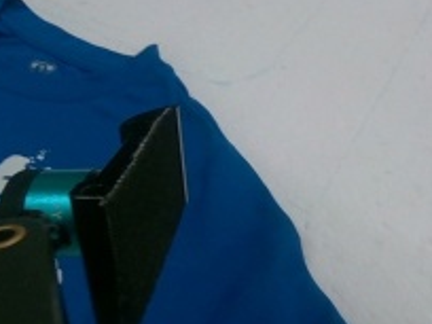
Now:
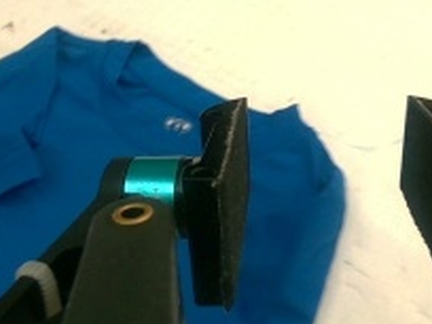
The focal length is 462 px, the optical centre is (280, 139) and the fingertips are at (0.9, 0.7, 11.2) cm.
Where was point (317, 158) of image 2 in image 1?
[174, 90]
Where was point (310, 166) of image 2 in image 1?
[166, 97]
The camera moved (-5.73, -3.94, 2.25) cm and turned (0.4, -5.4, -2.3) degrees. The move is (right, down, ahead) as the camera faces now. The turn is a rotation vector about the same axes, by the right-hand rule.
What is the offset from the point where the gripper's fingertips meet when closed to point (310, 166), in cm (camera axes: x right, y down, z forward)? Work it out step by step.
Same point in image 1: (166, 97)
Lens distortion: small
Without the rotation = (166, 97) rotated by (-0.4, 5.4, 2.3) degrees = (213, 97)
Parallax in x = 213 − 310 = -97 px
Pixels from centre = 213 − 280 = -67 px
Depth = (focal length × move right − pixels from centre × move ahead) / parallax = (462 × (-5.73) − (-67) × 2.25) / (-97) = (-2647.26 − (-150.75)) / (-97) = -2496.51 / (-97) = 25.7 cm
Right of the camera = (x − centre x) × depth / focal length = (310 − 280) × 25.7 / 462 = 1.7 cm
Down from the camera = (y − centre y) × depth / focal length = (166 − 139) × 25.7 / 462 = 1.5 cm
From the fingertips = (right, down, depth) − fingertips = (1.7, 1.5, 25.7) − (0.9, 0.7, 11.2) = (0.8, 0.8, 14.5) cm
Between the fingers? no
